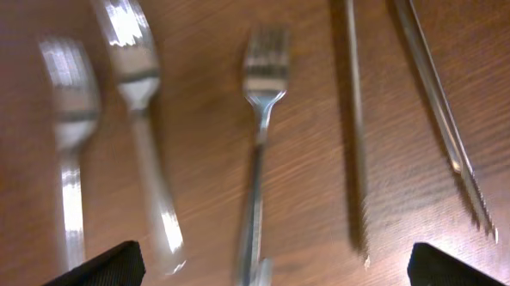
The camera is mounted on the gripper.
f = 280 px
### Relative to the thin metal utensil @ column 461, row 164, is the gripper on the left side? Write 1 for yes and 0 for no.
1

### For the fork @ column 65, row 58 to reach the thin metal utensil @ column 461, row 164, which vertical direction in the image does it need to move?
down

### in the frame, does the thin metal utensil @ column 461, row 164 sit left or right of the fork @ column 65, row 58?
right

